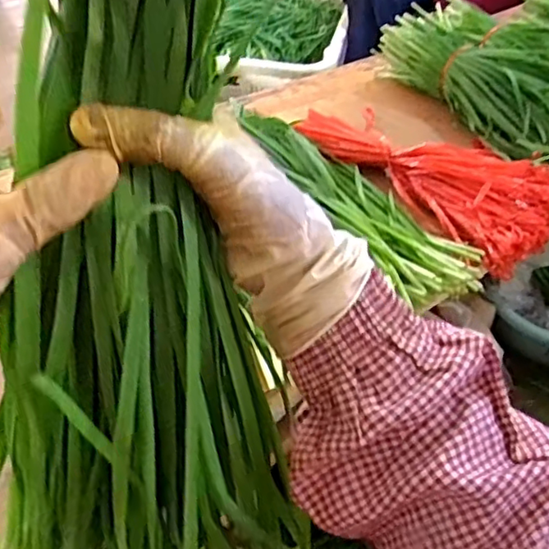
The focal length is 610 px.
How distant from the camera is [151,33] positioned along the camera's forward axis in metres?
0.23

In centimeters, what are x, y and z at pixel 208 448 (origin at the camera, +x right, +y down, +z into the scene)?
(-2.9, 7.7, 27.5)

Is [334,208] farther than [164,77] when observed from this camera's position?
Yes

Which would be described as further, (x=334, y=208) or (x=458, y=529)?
(x=334, y=208)

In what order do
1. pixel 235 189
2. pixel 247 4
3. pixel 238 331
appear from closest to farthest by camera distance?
pixel 235 189, pixel 238 331, pixel 247 4

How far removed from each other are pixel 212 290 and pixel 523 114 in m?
0.56

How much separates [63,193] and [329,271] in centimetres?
11.5

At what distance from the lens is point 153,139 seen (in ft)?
0.78

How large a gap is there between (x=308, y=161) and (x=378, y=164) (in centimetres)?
9.9

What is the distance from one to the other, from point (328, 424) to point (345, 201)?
0.35m

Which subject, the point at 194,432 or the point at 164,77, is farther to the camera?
the point at 194,432

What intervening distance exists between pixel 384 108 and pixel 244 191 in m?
0.66

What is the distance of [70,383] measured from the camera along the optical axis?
26.4 centimetres

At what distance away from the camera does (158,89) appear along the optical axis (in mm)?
244

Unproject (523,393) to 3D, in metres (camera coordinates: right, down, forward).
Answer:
(0.431, 0.205, 1.020)

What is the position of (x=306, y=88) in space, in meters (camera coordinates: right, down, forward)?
(0.050, -0.281, 0.909)

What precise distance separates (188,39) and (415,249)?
14.93 inches

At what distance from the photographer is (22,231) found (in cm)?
21.0

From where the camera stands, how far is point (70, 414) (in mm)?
251

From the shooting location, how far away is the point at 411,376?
0.914ft

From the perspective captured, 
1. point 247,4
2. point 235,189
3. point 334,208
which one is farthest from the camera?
point 247,4

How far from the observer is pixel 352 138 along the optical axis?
0.75m

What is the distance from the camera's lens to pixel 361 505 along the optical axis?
28.0cm
